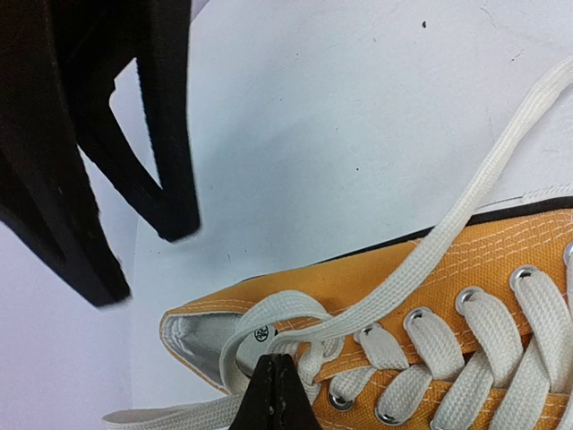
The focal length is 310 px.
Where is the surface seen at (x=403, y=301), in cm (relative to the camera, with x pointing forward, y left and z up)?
(8.5, -3.8, -2.8)

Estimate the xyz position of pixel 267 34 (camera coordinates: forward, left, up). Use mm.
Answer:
(275, 12, 177)

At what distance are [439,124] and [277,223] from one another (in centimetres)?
12.3

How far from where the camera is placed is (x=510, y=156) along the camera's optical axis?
0.329ft

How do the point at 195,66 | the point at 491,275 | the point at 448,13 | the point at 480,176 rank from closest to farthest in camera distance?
the point at 491,275
the point at 480,176
the point at 448,13
the point at 195,66

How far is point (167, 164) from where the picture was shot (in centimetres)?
7.7

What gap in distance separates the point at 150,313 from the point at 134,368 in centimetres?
15.0

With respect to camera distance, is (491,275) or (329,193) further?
(329,193)

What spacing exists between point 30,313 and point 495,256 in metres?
0.631

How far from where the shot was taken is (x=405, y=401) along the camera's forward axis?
0.064m

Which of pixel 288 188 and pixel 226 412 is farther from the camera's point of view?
pixel 288 188

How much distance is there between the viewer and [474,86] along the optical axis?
0.379 ft

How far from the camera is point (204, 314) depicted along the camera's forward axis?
15.2cm

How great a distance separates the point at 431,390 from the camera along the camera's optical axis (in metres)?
0.061

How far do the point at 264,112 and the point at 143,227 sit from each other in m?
0.334

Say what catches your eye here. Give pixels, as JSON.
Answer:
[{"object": "white lace", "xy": [466, 206]}]

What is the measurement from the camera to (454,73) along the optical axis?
124 mm

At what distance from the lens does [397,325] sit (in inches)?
3.14
